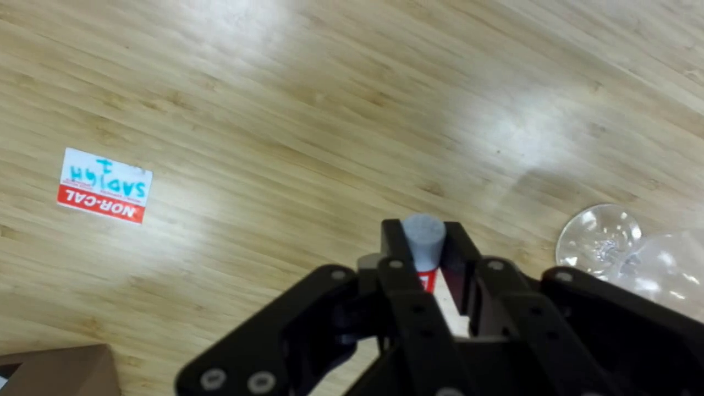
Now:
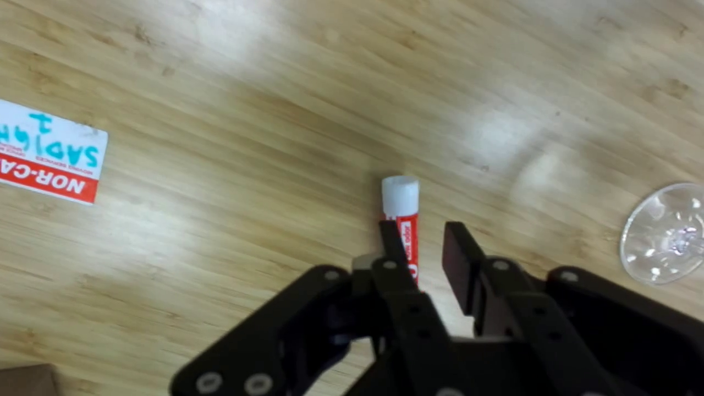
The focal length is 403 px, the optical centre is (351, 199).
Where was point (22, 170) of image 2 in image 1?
[90, 200]
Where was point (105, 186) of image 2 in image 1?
[150, 211]
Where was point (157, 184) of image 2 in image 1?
[188, 209]
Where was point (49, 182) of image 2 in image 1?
[109, 209]
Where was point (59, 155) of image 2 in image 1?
[117, 189]
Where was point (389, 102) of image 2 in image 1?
[363, 145]
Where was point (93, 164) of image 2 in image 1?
[141, 195]
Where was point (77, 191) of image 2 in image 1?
[129, 215]
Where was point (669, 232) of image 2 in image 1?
[596, 242]
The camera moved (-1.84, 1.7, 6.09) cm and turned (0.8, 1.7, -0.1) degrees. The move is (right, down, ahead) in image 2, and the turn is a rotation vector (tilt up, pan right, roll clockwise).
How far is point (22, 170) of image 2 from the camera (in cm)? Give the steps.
In image 1: (90, 200)
Lens distortion: small
Without the rotation = (90, 200) rotated by (-0.8, -1.7, 0.1) degrees = (73, 205)
Disparity in x = 73 - 22 = 51 px
Pixels from centre = 73 - 351 = -278 px
Depth = (focal length · move right - pixels from centre · move ahead) / disparity = (403 · (-1.84) - (-278) · 6.09) / 51 = (-741.52 - (-1693.02)) / 51 = 951.5 / 51 = 18.7 cm
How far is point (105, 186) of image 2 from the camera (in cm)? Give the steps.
In image 1: (150, 211)
Lens distortion: small
Without the rotation = (150, 211) rotated by (-0.8, -1.7, 0.1) degrees = (135, 216)
Disparity in x = 135 - 105 = 30 px
Pixels from centre = 135 - 351 = -216 px
Depth = (focal length · move right - pixels from centre · move ahead) / disparity = (403 · (-1.84) - (-216) · 6.09) / 30 = (-741.52 - (-1315.44)) / 30 = 573.92 / 30 = 19.1 cm
